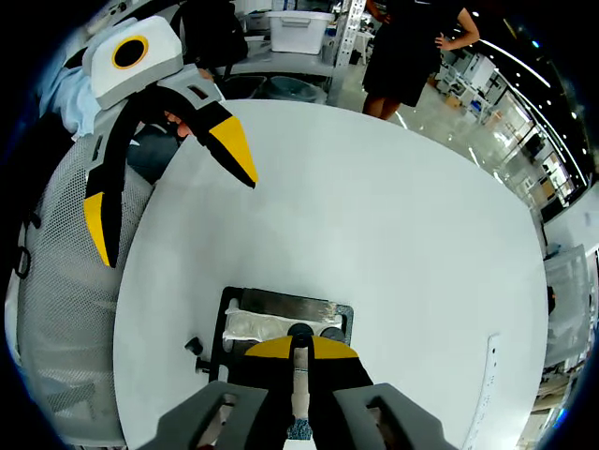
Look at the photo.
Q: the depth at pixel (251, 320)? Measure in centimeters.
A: 14.2 centimeters
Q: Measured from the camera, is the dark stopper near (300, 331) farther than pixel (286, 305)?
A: Nope
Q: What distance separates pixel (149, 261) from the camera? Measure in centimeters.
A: 19.1 centimeters
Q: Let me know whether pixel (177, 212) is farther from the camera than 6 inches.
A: Yep
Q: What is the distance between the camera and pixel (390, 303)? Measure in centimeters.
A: 20.6 centimeters
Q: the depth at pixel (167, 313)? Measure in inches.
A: 6.8 inches
